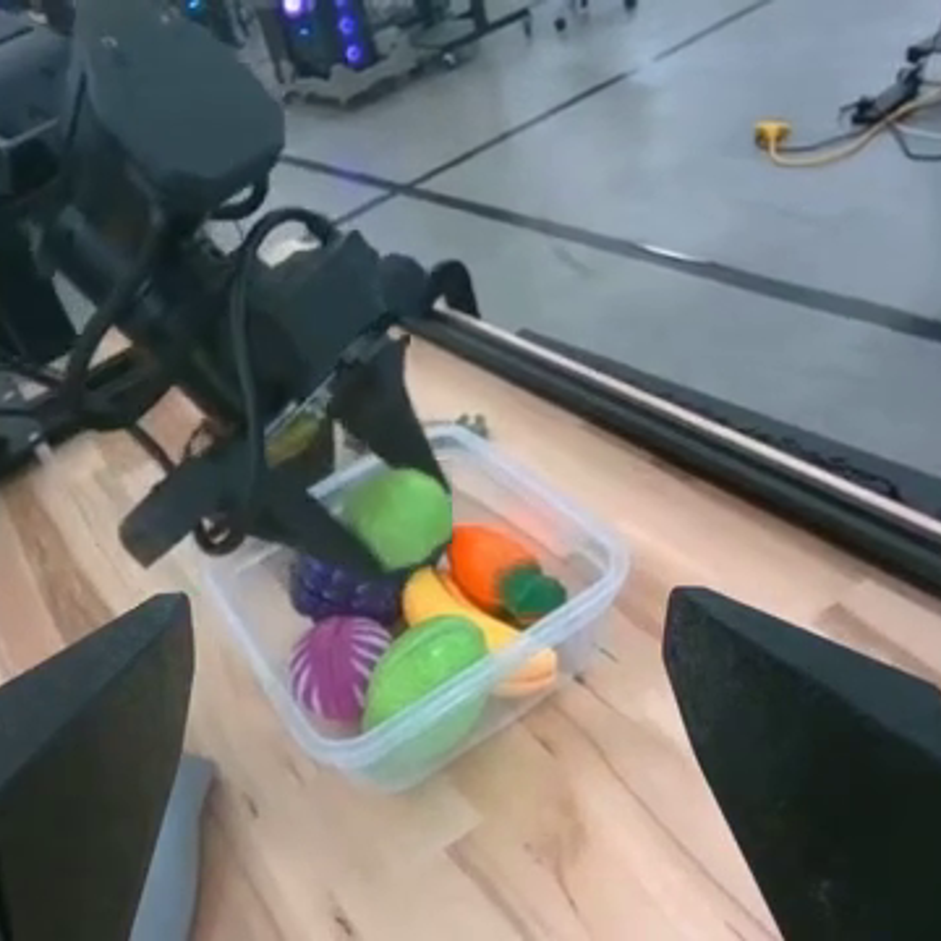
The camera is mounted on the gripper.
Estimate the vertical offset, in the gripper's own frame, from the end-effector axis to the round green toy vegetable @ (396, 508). down: 3.6 inches
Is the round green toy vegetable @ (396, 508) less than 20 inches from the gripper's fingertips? yes
